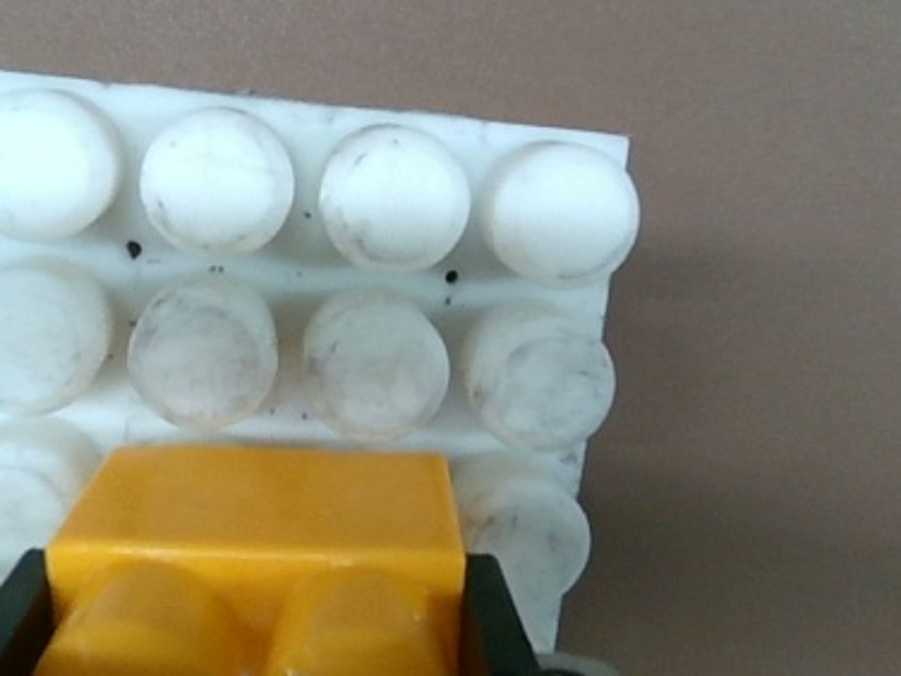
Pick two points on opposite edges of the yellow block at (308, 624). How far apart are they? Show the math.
True size ≈ 5.8 cm
Edges: (58, 616), (456, 630)
Size in pixels = √((456 − 58)² + (630 − 616)²) = 398 px
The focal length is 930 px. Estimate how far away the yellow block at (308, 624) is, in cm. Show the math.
Depth = focal length × true size / size in pixels = 930 × 5.8 / 398 = 13.6 cm
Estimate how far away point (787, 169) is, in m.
0.20
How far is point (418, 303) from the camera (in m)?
0.18
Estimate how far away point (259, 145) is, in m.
0.17
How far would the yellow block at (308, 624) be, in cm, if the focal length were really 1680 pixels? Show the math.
Depth = focal length × true size / size in pixels = 1680 × 5.8 / 398 = 24.5 cm
